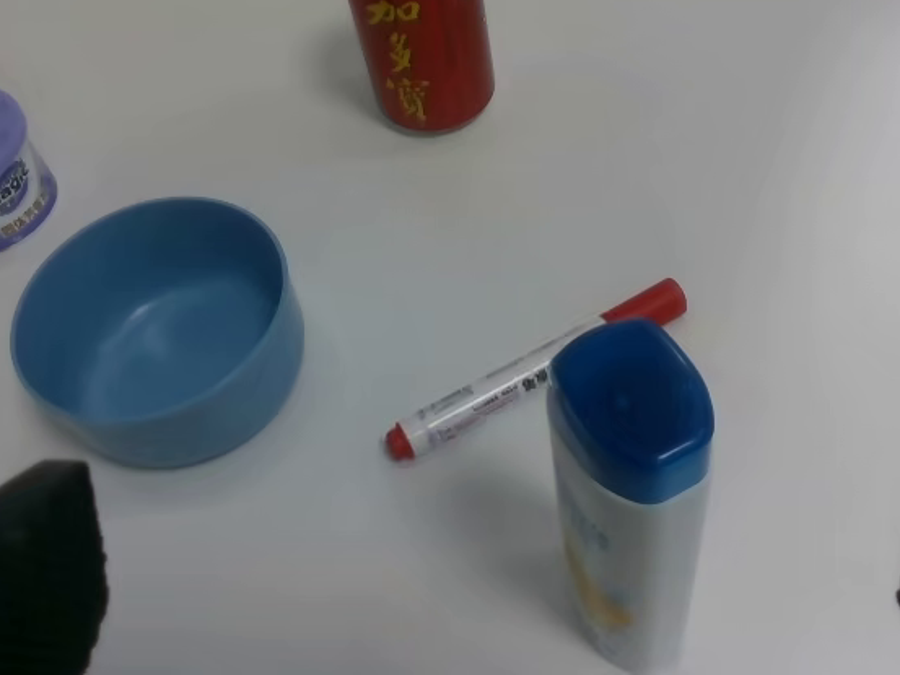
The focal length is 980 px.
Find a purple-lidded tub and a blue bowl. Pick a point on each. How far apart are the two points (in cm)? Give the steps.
Purple-lidded tub: at (10, 187), depth ≈ 47.4 cm
Blue bowl: at (158, 324), depth ≈ 44.5 cm
Difference in the image plane ≈ 10.2 cm
Depth difference = 47.4 - 44.5 = 2.9 cm
Total distance = sqrt(difference in the image plane^2 + depth difference^2) = sqrt(10.2^2 + 2.9^2) = 10.6 cm
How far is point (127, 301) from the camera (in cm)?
44.4
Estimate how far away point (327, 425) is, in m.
0.41
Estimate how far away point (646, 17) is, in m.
0.56
